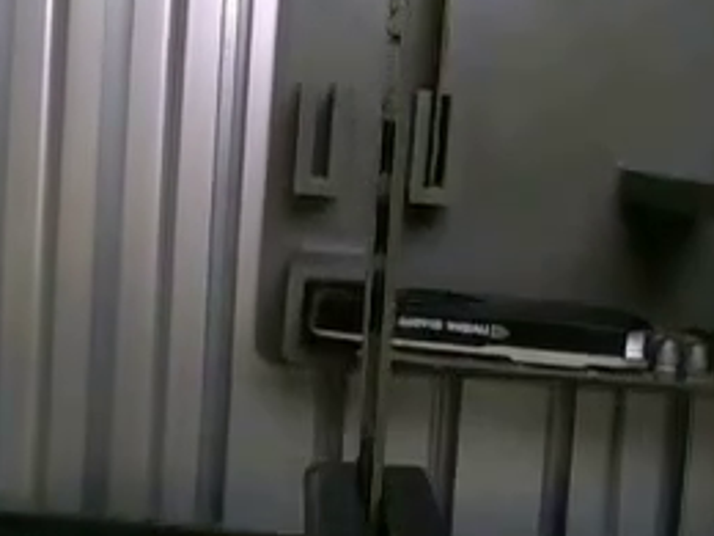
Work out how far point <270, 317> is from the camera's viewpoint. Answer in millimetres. 366 millimetres.
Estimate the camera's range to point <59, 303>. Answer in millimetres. 362 millimetres.
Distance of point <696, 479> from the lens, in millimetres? 387 millimetres.
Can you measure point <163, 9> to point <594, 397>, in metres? 0.197 metres.
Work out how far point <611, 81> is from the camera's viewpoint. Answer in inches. 14.1 inches.
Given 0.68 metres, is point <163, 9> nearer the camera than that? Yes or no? Yes.
